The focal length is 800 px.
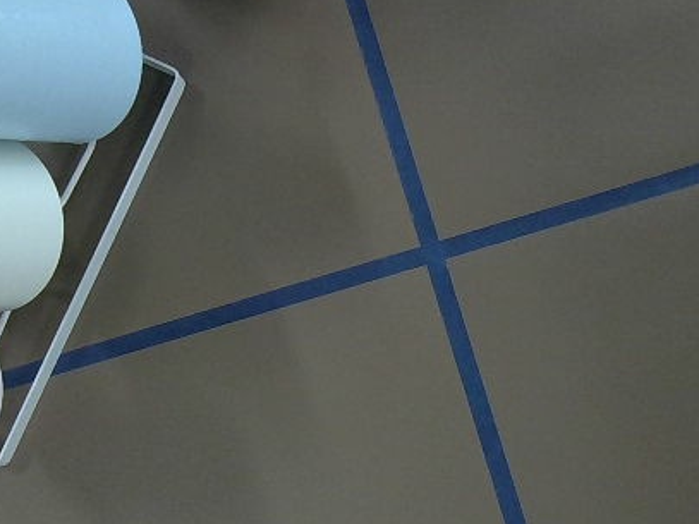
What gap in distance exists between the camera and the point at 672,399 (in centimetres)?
40.0

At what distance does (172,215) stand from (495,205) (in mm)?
168

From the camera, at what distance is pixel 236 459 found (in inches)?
16.01

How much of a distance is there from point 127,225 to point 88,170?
36 millimetres

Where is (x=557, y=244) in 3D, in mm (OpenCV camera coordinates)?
(105, -9, 411)

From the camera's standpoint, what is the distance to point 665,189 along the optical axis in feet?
1.35

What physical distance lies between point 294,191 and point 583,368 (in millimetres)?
172

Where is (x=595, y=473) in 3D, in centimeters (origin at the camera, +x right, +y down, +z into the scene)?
(12.2, 10.5, 39.8)

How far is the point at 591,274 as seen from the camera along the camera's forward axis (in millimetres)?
408

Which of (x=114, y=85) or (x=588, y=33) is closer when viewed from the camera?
(x=114, y=85)

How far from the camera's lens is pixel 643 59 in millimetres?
418

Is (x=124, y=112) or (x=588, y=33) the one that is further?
(x=588, y=33)

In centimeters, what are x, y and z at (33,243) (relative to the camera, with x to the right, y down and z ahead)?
(-12.7, -0.8, 31.8)

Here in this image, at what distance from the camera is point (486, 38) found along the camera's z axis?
0.42 metres

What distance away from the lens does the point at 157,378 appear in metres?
0.41

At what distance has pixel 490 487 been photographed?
15.73 inches

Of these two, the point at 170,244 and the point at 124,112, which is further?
the point at 170,244

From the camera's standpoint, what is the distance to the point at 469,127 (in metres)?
0.42

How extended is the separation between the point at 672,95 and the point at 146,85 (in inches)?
10.68

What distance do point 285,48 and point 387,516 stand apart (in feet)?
0.82

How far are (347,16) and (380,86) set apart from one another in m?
0.04
